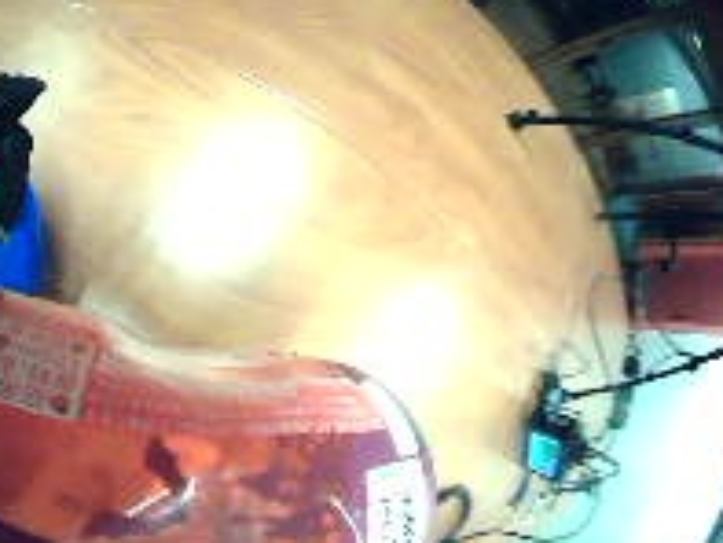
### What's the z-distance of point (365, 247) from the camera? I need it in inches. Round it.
about 12 in

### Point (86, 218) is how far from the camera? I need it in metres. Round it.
about 0.17 m

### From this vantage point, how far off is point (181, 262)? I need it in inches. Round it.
about 9 in

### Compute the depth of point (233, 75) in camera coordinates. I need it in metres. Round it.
about 0.24 m

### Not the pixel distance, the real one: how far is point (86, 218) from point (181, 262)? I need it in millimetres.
about 103 mm

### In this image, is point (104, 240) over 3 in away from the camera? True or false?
true

